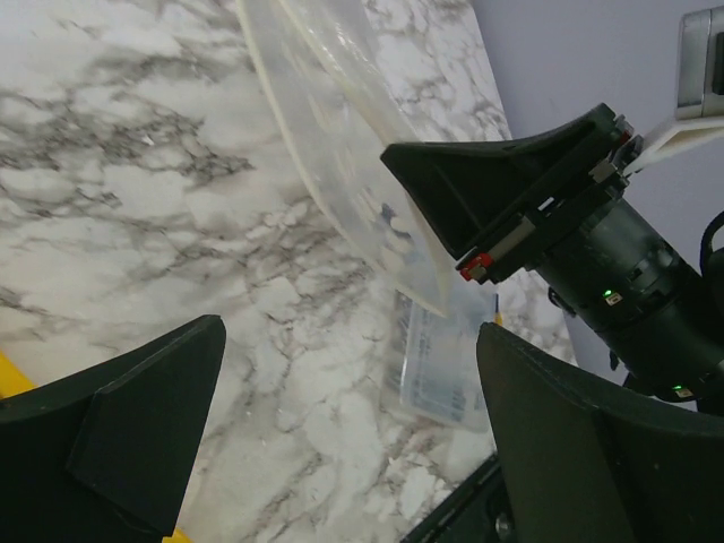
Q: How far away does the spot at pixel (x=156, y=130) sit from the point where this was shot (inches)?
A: 13.5
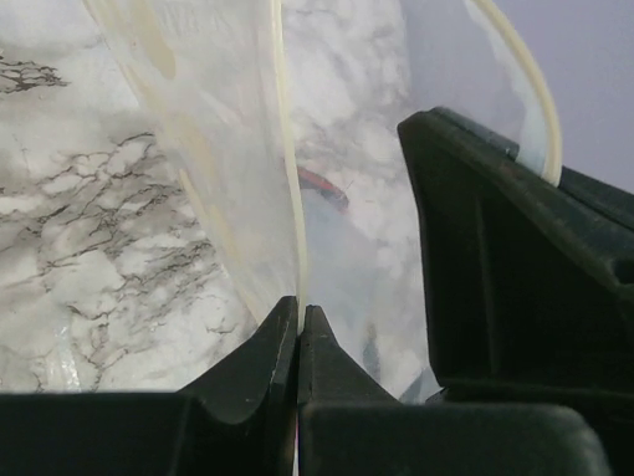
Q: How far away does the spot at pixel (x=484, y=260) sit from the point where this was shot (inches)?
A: 5.0
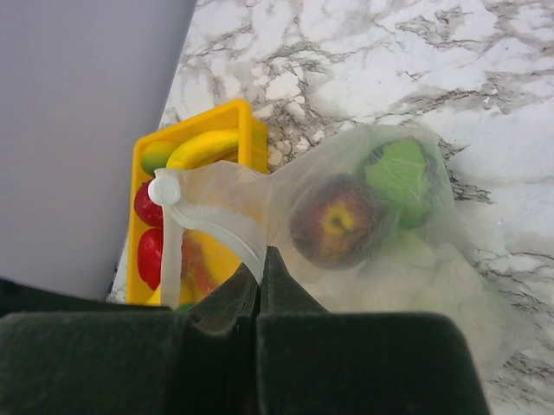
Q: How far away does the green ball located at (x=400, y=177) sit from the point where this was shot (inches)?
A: 12.3
